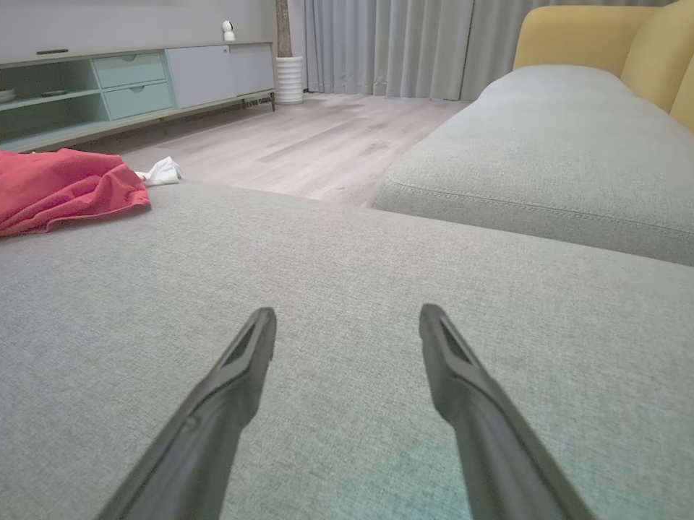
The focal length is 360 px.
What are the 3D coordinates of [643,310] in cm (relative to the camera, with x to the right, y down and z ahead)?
(17.6, 3.0, 20.7)

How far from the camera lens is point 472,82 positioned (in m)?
3.395

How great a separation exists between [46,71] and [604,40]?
302.5cm

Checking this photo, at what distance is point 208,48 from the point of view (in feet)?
7.780

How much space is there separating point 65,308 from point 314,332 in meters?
0.161

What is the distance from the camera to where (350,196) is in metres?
1.412

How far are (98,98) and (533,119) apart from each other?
6.772ft

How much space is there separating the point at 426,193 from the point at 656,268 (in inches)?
12.24

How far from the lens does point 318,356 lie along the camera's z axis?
0.174m

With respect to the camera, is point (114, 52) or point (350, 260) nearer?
point (350, 260)

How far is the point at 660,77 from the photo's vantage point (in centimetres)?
126.0

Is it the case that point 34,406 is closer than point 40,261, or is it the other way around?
point 34,406

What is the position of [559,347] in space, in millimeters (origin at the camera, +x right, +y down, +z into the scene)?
(107, 44, 177)

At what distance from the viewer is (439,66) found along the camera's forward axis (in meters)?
3.448

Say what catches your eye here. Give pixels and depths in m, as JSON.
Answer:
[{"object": "low cabinet", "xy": [96, 87], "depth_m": 1.822}]

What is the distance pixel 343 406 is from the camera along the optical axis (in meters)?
0.149

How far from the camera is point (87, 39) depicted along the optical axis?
202.5cm

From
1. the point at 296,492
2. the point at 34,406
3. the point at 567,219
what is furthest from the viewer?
the point at 567,219
